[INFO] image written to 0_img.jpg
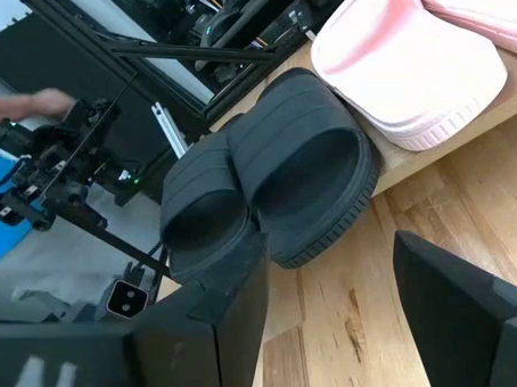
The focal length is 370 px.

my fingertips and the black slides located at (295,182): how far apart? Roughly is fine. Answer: 14 centimetres
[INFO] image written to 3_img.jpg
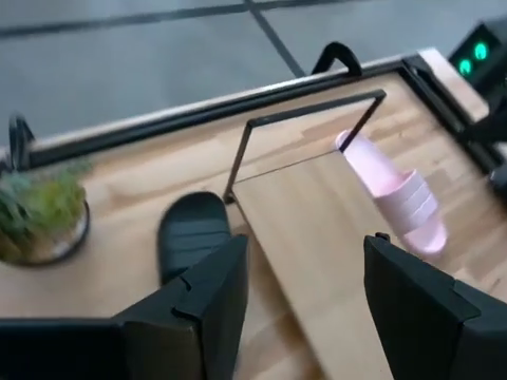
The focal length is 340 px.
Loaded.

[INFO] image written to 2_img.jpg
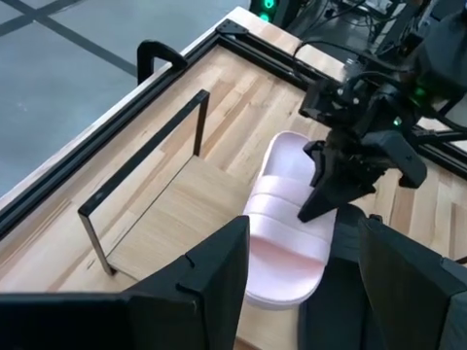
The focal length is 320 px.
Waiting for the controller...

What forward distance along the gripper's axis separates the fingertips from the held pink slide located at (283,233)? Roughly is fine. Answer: 19 centimetres
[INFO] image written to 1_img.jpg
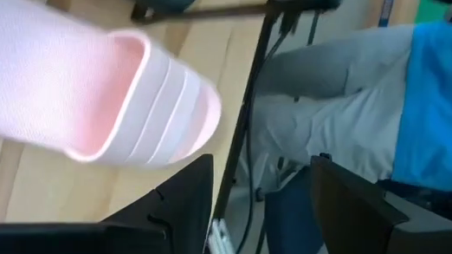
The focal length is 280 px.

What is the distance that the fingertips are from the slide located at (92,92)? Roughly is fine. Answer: 16 centimetres
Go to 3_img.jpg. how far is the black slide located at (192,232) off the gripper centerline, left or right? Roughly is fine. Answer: 12 centimetres to the left
